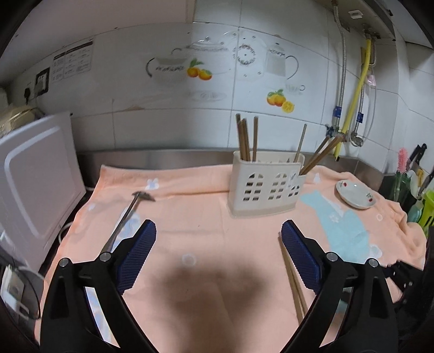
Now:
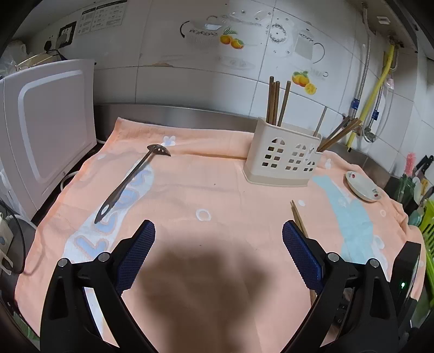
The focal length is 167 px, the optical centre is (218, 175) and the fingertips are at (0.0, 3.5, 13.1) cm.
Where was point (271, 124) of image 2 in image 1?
[246, 161]
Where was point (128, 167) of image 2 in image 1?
[117, 217]
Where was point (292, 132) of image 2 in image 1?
[269, 164]
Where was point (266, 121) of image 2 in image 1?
[241, 159]
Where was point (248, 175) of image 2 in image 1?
[232, 210]
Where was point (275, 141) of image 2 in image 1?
[252, 177]
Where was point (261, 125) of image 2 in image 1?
[237, 163]
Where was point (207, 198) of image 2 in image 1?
[191, 242]
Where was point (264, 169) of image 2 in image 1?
[246, 203]
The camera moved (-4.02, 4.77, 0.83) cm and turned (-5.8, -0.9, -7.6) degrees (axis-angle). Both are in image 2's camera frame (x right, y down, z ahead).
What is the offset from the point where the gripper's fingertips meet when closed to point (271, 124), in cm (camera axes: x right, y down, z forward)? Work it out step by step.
In image 1: (246, 161)
Lens distortion: too large to triangulate
Estimated depth: about 30.5 cm
Right of the camera: about 10.3 cm
Down from the camera: about -10.0 cm
From the fingertips = (right, down, depth) - fingertips = (10.3, -10.0, 30.5) - (0.0, 3.5, 13.1) = (10.3, -13.5, 17.4) cm
Is that point where the fingertips would close? no
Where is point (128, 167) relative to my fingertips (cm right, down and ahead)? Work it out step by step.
In image 1: (117, 217)
Lens distortion: too large to triangulate
Estimated depth: about 31.2 cm
Right of the camera: about -18.6 cm
Down from the camera: about -1.7 cm
From the fingertips = (right, down, depth) - fingertips = (-18.6, -1.7, 31.2) - (0.0, 3.5, 13.1) = (-18.6, -5.2, 18.1) cm
Is that point where the fingertips would close? no
